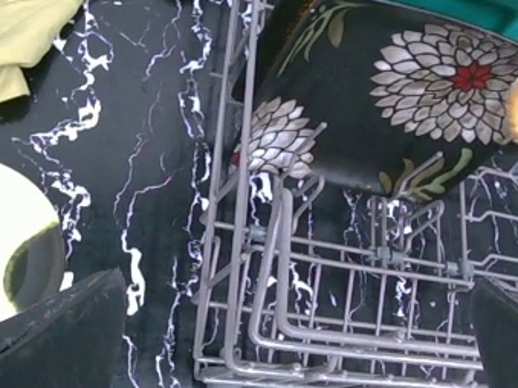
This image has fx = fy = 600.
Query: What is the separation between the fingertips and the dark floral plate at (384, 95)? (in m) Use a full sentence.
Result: The gap between the jaw tips and the dark floral plate at (384, 95) is about 0.301 m.
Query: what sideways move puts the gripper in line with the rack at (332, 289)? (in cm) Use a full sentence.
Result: To be in line with the rack at (332, 289), the fingertips should slide 2.1 cm to the right.
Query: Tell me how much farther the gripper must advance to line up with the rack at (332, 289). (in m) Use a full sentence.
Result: To be level with the rack at (332, 289), the gripper must still advance 0.209 m.
